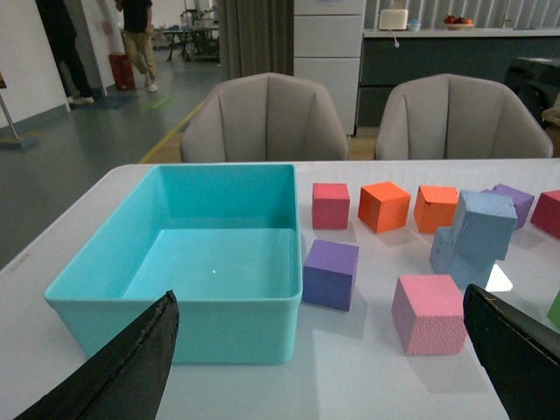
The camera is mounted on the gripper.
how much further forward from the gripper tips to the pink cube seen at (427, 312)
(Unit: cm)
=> Roughly 17.3 cm.
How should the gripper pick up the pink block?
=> Close the jaws on two opposite sides of the block and lift it straight up.
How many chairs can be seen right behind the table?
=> There are two chairs right behind the table.
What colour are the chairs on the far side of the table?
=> Beige-grey
